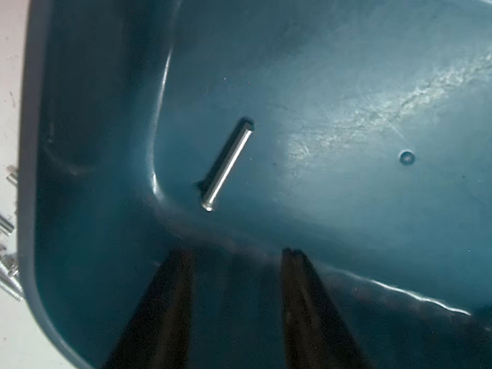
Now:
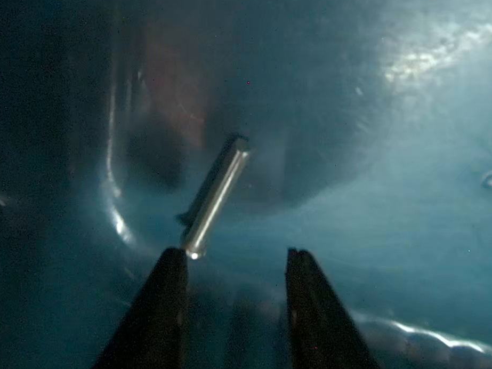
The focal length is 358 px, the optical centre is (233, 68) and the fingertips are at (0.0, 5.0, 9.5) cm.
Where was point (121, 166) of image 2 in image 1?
[160, 140]
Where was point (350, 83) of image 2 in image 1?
[317, 88]
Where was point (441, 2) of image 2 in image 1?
[369, 42]
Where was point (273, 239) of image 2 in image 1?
[263, 202]
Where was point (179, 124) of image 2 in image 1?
[205, 109]
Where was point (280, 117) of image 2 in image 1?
[272, 109]
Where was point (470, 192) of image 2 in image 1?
[392, 165]
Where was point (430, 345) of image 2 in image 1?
[373, 290]
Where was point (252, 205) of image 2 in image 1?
[250, 174]
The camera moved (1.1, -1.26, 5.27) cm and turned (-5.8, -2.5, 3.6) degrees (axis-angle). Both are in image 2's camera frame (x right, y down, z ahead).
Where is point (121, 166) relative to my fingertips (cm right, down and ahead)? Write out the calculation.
In image 1: (160, 140)
Lens distortion: small
Without the rotation = (160, 140) rotated by (5.8, 2.5, -3.6) degrees = (181, 106)
Parallax in x = 181 - 121 = 60 px
Pixels from centre = 181 - 233 = -52 px
Depth = (focal length × move right - pixels from centre × move ahead) / parallax = (358 × 1.1 - (-52) × 5.27) / 60 = (393.8 - (-274.04)) / 60 = 667.84 / 60 = 11.1 cm
Right of the camera ≈ -3.5 cm
Down from the camera ≈ 2.8 cm
From the fingertips = (right, down, depth) - fingertips = (-3.5, 2.8, 11.1) - (0.0, 5.0, 9.5) = (-3.5, -2.2, 1.6) cm
Between the fingers? no
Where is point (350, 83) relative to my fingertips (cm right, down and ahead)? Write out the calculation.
In image 1: (317, 88)
Lens distortion: small
Without the rotation = (317, 88) rotated by (5.8, 2.5, -3.6) degrees = (334, 46)
Parallax in y = 46 - 83 = -37 px
Pixels from centre = 46 - 68 = -22 px
Depth = (focal length × move down - pixels from centre × move ahead) / parallax = (358 × (-1.26) - (-22) × 5.27) / (-37) = (-451.08 - (-115.94)) / (-37) = -335.14 / (-37) = 9.1 cm
Right of the camera = (x - centre x) × depth / focal length = (350 - 233) × 9.1 / 358 = 3.0 cm
Down from the camera = (y - centre y) × depth / focal length = (83 - 68) × 9.1 / 358 = 0.4 cm
From the fingertips = (right, down, depth) - fingertips = (3.0, 0.4, 9.1) - (0.0, 5.0, 9.5) = (3.0, -4.6, -0.4) cm
Between the fingers? no
